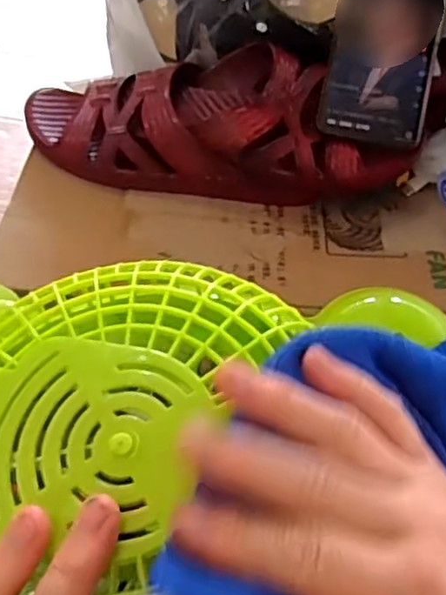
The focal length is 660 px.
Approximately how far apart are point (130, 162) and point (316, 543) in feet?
1.12

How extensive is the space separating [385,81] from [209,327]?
28.4cm

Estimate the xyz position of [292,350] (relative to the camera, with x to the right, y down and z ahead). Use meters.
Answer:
(0.027, 0.020, 0.254)

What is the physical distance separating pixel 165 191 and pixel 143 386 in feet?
0.89

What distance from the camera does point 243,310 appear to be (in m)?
0.28

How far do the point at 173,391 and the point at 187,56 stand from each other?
34.2 centimetres

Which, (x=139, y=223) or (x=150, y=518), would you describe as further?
(x=139, y=223)

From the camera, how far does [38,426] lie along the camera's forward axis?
0.25m

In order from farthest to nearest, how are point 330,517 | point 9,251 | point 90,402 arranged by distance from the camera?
point 9,251
point 90,402
point 330,517

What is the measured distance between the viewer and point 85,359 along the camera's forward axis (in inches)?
10.23

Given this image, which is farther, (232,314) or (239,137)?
(239,137)

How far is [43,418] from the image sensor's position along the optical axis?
25.2 cm

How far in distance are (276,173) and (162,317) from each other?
233mm

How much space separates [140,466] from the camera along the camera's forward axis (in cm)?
24.0

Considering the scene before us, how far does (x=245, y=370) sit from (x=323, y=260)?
0.775 ft

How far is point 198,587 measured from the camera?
0.20 metres

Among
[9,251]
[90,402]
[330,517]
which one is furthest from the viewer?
[9,251]

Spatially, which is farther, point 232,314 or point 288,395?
point 232,314

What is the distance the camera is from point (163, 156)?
0.48 metres

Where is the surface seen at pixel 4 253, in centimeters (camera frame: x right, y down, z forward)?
(-14.5, -3.0, 45.0)

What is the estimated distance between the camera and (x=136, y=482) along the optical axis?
0.780 feet

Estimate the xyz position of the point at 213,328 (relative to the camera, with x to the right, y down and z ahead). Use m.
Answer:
(-0.004, 0.012, 0.267)

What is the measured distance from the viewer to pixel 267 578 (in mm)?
205
